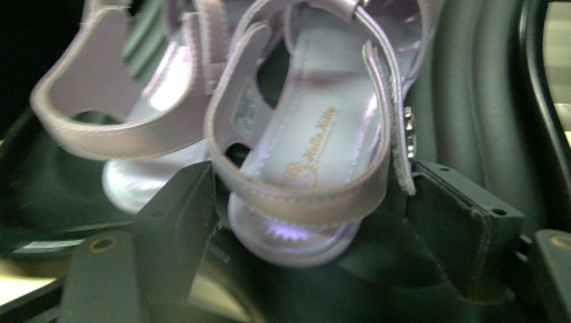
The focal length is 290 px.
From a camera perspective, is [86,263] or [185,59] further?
[185,59]

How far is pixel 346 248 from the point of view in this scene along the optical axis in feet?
0.38

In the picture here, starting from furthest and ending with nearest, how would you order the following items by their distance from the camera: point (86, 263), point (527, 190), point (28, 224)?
1. point (28, 224)
2. point (527, 190)
3. point (86, 263)

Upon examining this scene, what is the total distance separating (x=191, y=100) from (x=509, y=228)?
0.300ft

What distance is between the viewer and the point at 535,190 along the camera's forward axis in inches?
4.53

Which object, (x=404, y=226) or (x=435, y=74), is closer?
(x=404, y=226)

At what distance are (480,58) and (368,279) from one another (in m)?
0.12

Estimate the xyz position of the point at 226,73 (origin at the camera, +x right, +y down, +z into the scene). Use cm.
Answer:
(-1.8, -2.8, 9.2)

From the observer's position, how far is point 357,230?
0.384ft

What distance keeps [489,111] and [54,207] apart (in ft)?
0.72

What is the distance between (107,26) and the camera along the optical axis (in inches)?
4.82

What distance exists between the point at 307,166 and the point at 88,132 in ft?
0.23

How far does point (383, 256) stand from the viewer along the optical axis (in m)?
0.11

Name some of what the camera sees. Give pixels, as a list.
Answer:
- heel strap (303, 202)

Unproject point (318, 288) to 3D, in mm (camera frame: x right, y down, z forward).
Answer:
(13, 48, 110)

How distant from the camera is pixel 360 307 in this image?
0.348 feet

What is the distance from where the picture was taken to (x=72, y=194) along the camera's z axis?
0.15 meters

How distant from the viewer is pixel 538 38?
0.14 metres
